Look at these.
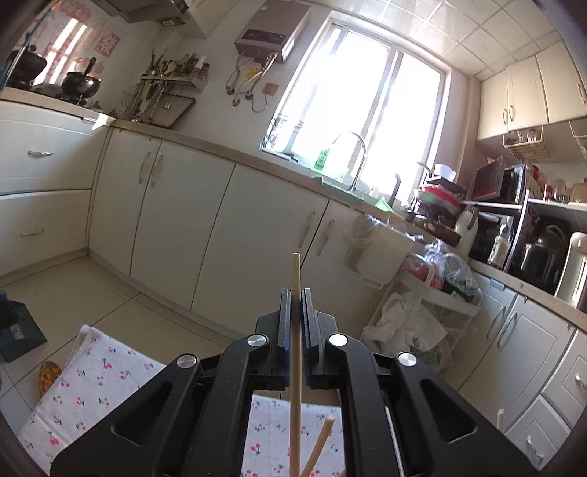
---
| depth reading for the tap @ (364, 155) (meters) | 1.29 |
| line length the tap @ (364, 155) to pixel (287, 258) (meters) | 0.87 |
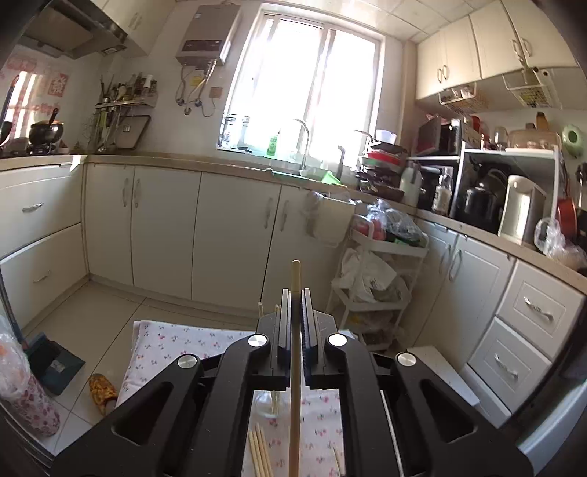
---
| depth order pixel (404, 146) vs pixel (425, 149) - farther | pixel (404, 146) |
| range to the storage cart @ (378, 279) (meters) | 0.89 |
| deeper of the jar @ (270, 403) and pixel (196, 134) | pixel (196, 134) |
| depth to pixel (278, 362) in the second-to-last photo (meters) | 0.07 |
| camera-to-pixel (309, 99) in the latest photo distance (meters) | 1.47 |
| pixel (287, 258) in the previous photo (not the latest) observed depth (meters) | 0.85 |
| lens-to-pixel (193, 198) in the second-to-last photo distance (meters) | 0.82 |
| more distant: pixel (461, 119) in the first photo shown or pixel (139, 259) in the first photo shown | pixel (461, 119) in the first photo shown |
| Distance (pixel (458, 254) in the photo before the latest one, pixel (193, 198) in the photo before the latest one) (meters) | 1.14 |
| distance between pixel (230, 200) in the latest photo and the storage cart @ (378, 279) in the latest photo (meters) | 0.73 |
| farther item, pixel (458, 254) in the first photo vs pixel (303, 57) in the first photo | pixel (303, 57) in the first photo |
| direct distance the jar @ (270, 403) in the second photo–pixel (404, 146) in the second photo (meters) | 1.76 |
